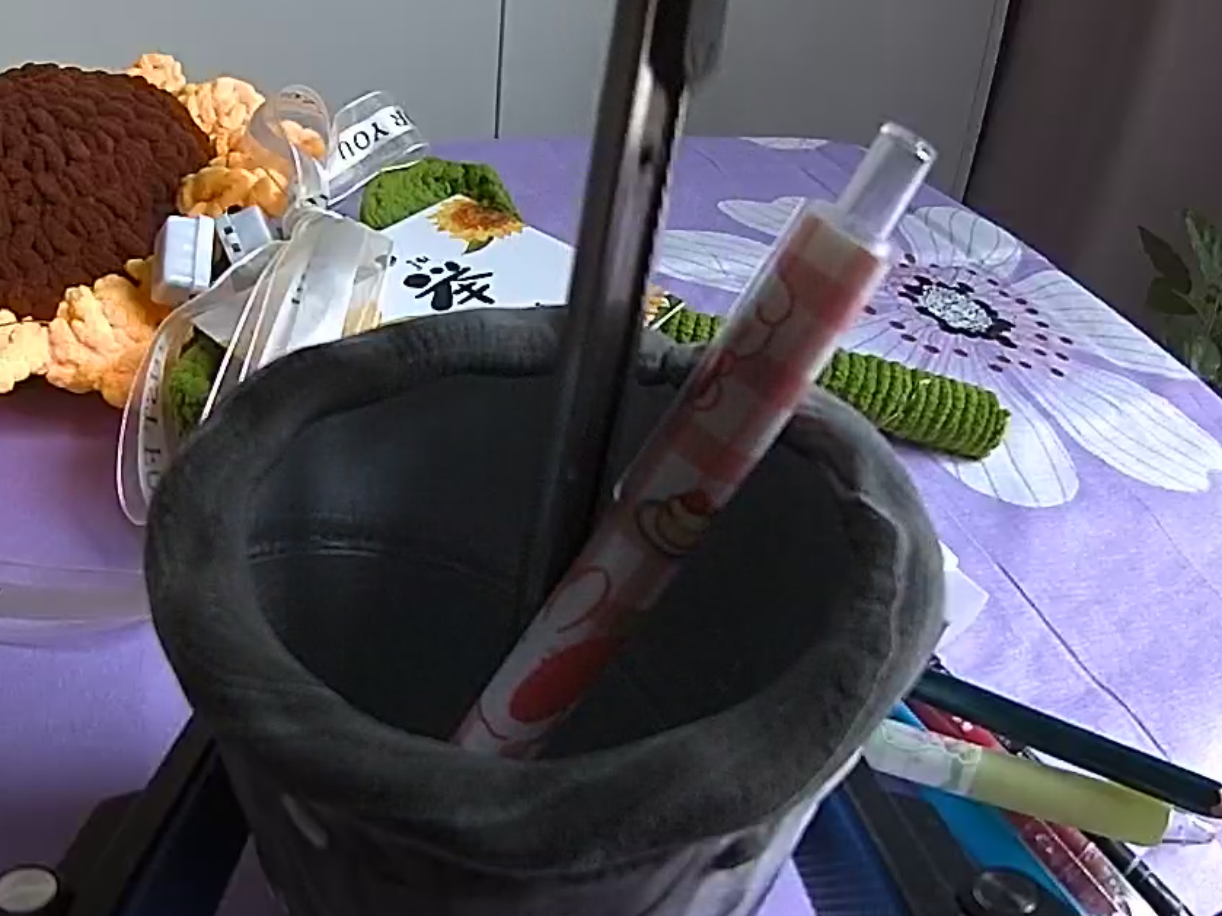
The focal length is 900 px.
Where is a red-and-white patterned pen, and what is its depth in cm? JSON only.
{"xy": [712, 436], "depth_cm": 8.5}
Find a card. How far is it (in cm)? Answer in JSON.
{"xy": [472, 275], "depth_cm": 25.3}
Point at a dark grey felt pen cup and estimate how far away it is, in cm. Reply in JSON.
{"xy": [527, 903], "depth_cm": 5.9}
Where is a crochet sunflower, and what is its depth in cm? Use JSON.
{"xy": [13, 217], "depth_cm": 22.0}
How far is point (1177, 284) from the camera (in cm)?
52.4
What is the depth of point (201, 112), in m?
0.303
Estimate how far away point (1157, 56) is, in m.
0.615
